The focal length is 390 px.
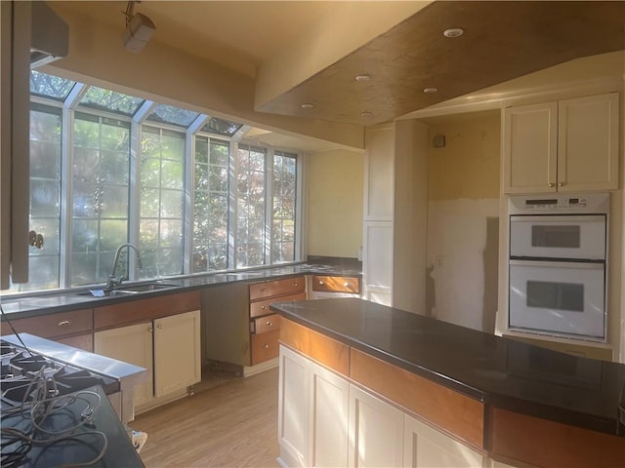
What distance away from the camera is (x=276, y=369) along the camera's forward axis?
156 inches

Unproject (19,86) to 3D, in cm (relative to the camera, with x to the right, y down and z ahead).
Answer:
(-56, -28, 75)

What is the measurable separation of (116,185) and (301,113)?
1645 mm

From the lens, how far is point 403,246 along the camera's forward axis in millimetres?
3725

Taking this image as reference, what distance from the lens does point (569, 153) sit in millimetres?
2576

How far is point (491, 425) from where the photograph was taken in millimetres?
1146

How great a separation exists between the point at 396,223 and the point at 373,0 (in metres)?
2.24

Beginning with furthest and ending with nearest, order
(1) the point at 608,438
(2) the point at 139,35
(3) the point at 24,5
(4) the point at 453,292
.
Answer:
(4) the point at 453,292
(2) the point at 139,35
(1) the point at 608,438
(3) the point at 24,5

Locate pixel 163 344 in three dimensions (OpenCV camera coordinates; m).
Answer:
(-1.13, 0.84, 2.99)

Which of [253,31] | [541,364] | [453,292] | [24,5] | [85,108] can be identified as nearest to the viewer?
[24,5]

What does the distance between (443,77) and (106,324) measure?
2.61m

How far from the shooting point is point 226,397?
327cm

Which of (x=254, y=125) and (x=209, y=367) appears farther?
(x=209, y=367)

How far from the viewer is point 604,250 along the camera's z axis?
8.19ft

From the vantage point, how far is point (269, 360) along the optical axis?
3867 mm

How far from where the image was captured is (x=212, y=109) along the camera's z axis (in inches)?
105

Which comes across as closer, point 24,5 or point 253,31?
point 24,5

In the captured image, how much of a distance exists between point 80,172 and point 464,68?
2774mm

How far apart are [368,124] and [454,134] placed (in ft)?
3.09

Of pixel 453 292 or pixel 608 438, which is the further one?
pixel 453 292

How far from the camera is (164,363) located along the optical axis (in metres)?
2.99

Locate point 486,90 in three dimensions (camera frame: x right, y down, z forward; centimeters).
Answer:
(130, -107, 293)

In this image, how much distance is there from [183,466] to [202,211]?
7.51ft
